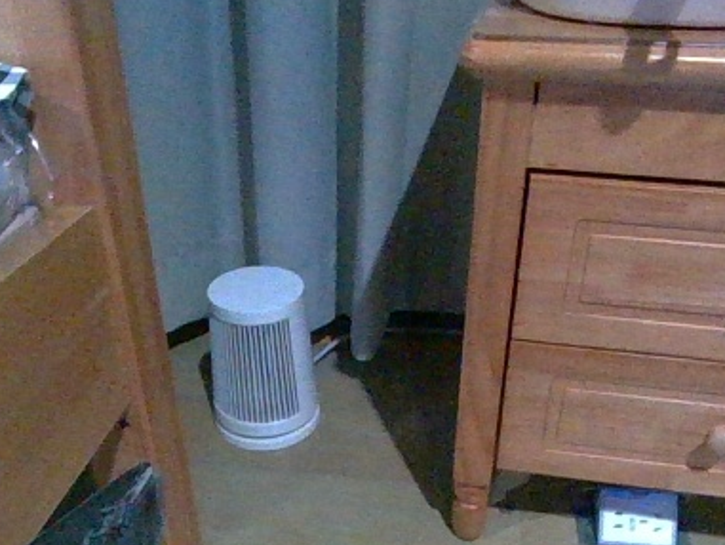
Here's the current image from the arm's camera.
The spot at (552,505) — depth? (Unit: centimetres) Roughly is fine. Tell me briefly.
It's 81 cm away.
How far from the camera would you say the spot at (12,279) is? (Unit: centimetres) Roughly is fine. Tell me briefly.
The depth is 42 cm.
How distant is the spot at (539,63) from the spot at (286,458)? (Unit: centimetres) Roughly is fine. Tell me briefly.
About 57 cm, straight-line.
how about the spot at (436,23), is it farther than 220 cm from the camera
No
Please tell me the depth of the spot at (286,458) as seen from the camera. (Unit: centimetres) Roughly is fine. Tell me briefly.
90 cm or so.
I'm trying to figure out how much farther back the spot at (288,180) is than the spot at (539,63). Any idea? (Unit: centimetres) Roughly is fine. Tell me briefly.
My estimate is 40 cm.
